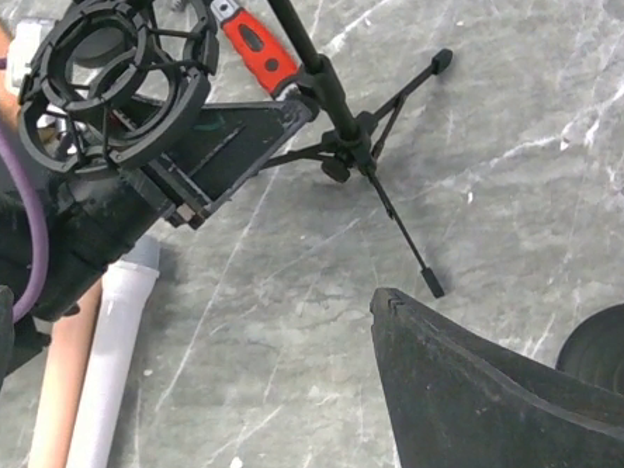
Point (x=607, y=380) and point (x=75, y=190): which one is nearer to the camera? Point (x=75, y=190) sits closer.
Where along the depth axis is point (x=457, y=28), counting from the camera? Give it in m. About 0.520 m from the camera.
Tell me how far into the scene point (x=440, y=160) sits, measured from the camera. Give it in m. Approximately 0.489 m.
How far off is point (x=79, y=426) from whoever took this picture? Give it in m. Maybe 0.473 m.
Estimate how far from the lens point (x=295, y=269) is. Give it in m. I'd estimate 0.493 m.
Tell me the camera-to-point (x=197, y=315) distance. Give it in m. 0.504 m, roughly.
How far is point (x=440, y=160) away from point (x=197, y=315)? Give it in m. Somewhere around 0.230 m.
